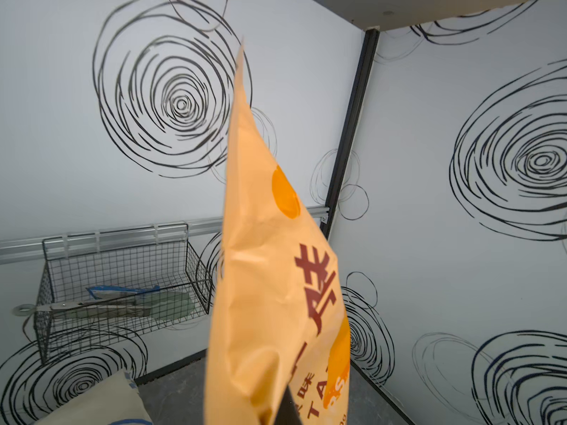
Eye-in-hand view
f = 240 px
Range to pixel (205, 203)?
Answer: 0.591 m
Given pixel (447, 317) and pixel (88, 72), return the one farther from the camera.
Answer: Pixel (447, 317)
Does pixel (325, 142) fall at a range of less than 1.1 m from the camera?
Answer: Yes
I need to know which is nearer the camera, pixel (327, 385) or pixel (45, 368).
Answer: Pixel (327, 385)
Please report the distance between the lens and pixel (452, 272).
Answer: 0.627 m
